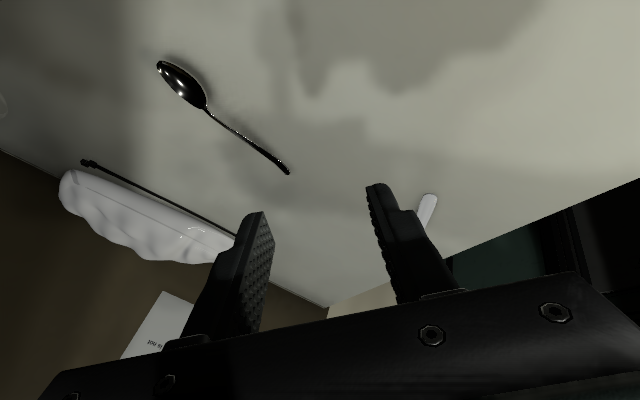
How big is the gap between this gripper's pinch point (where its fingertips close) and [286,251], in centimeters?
29.6

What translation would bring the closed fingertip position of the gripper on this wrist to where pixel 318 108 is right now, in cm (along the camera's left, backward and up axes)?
(0.0, -8.9, 7.8)

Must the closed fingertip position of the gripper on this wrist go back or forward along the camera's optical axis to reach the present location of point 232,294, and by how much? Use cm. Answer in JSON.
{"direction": "back", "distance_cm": 5.2}

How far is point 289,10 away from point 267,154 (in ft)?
0.416

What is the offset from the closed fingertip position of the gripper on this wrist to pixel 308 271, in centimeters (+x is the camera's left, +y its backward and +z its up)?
(1.6, -31.4, -9.7)

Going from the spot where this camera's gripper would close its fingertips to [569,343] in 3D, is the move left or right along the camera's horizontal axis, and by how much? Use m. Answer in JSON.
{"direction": "right", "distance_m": 0.039}

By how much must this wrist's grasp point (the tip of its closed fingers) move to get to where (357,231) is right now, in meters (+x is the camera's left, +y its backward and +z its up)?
(-0.042, -0.200, -0.027)

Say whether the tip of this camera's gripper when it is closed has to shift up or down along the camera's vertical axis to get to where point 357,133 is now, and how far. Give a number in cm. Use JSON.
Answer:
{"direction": "up", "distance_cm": 6.0}

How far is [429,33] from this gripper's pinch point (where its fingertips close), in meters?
0.124

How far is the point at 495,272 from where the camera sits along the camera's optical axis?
67.2 cm

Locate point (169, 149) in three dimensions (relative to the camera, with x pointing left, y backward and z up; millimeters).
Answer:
(160, -336, 54)

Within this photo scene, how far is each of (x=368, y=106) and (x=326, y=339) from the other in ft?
0.641

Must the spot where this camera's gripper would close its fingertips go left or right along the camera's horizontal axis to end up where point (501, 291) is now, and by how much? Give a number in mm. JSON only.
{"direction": "right", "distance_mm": 35}

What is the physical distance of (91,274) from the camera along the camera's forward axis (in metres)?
0.429

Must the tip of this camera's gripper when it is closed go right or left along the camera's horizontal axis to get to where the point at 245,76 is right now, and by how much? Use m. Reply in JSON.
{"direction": "left", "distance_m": 0.055}

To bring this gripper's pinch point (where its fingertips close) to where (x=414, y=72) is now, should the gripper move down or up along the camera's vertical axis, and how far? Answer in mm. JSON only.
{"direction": "up", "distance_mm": 88}

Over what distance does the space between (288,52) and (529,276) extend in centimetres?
61.7

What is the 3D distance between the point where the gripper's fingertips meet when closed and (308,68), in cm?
11.9

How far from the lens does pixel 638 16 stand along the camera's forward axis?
15.0cm

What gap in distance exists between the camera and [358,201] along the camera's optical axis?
312mm
